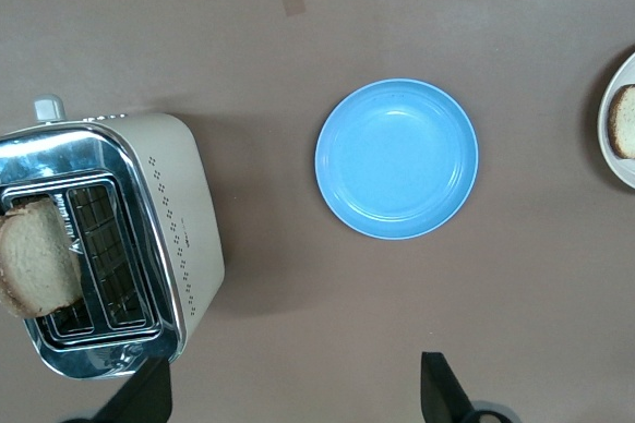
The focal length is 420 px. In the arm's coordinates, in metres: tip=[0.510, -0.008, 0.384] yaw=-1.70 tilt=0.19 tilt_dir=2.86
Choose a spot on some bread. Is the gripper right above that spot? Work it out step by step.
Bread: pixel (30, 263)
Going straight down, the gripper lands at: (325, 169)
Error right in the image: about -0.252 m
Error up in the image: about -0.039 m
Image right, in the arm's axes = (cos(yaw), sin(yaw)) = (cos(-1.70), sin(-1.70)) = (-0.129, -0.992)
Image up, in the arm's axes = (-sin(yaw), cos(yaw)) = (0.992, -0.129)
Move = error right * image right + error up * image up = -0.252 * (-0.129, -0.992) + (-0.039) * (0.992, -0.129) = (-0.006, 0.255) m
New position = tip + move = (0.510, -0.008) + (-0.006, 0.255) = (0.504, 0.247) m
Length of the move = sqrt((-0.006)^2 + 0.255^2) = 0.255 m
Lined up (within 0.02 m)? 0.255 >= 0.02, so no
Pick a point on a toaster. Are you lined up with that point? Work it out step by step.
Toaster: pixel (123, 178)
Going straight down, the gripper lands at: (325, 169)
Error right in the image: about -0.170 m
Error up in the image: about 0.029 m (measured parallel to the ground, though from here the point appears below the landing spot)
Image right, in the arm's axes = (cos(yaw), sin(yaw)) = (cos(-1.70), sin(-1.70)) = (-0.129, -0.992)
Image up, in the arm's axes = (-sin(yaw), cos(yaw)) = (0.992, -0.129)
Move = error right * image right + error up * image up = -0.170 * (-0.129, -0.992) + 0.029 * (0.992, -0.129) = (0.051, 0.165) m
New position = tip + move = (0.510, -0.008) + (0.051, 0.165) = (0.561, 0.157) m
Length of the move = sqrt(0.051^2 + 0.165^2) = 0.173 m
Lined up (within 0.02 m)? 0.173 >= 0.02, so no
